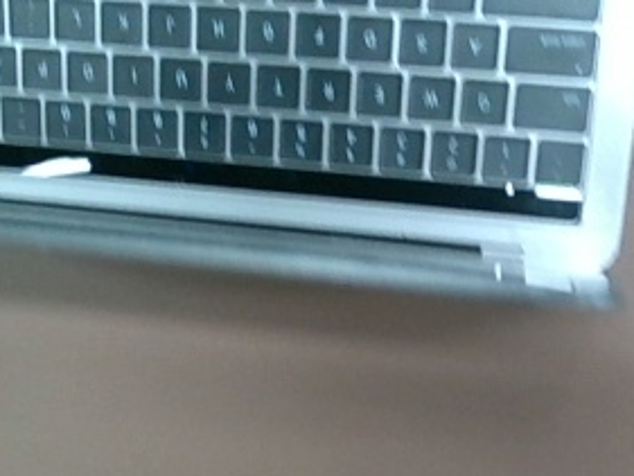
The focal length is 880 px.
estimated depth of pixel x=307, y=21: 33 centimeters
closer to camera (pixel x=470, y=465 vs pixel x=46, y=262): pixel x=470, y=465
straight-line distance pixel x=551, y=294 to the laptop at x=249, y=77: 13 centimeters
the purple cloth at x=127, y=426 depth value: purple cloth not found
